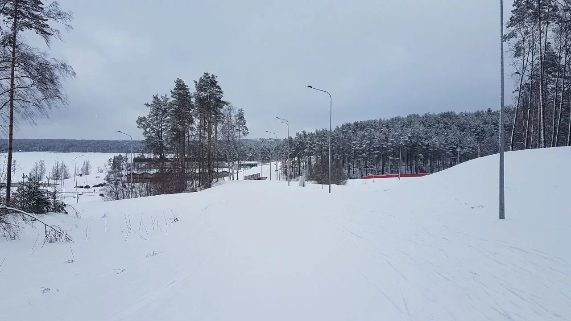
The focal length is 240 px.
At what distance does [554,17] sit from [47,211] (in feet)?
110

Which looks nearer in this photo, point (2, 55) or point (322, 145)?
point (2, 55)

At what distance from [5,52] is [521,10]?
32709 millimetres

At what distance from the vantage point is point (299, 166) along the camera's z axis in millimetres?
77812

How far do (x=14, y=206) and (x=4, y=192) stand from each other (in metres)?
0.86

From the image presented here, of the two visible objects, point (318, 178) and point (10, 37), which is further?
point (318, 178)

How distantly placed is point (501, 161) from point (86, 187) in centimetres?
8232

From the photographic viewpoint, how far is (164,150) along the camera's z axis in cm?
3356

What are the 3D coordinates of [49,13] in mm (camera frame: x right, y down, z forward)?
(-9000, -5611, 9219)

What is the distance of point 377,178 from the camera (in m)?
41.1

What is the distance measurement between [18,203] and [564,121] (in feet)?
198

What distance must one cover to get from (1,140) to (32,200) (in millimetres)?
2631

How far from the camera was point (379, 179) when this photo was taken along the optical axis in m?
31.7

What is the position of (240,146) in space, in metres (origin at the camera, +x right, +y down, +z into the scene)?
(-8.43, -2.62, 44.97)

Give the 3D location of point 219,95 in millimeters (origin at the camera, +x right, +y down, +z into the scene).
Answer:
(-8731, -8554, 31828)

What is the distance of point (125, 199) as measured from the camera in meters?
20.1

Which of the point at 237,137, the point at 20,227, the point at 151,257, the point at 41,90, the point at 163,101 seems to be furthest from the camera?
the point at 237,137

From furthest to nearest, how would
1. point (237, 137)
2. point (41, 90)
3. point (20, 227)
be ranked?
point (237, 137)
point (41, 90)
point (20, 227)

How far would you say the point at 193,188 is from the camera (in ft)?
101

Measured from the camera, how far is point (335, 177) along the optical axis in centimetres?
4450

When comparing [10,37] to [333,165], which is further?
[333,165]

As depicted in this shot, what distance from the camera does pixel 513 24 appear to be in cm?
2092

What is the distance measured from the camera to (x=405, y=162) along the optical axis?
74688 mm
